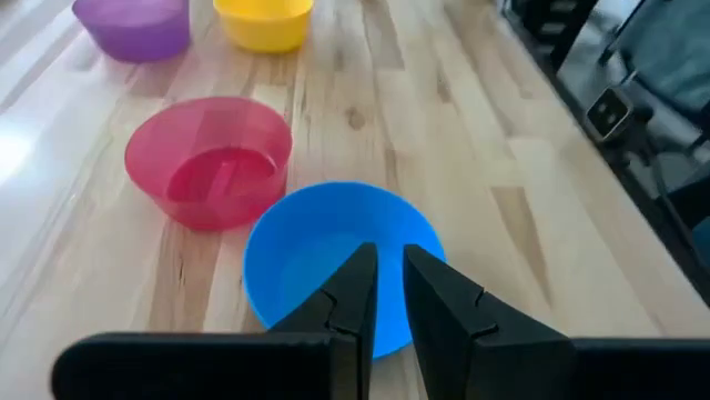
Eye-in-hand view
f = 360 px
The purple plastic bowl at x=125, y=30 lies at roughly fifteen inches from the camera.
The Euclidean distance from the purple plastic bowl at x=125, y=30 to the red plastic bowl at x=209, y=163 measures eight inches.
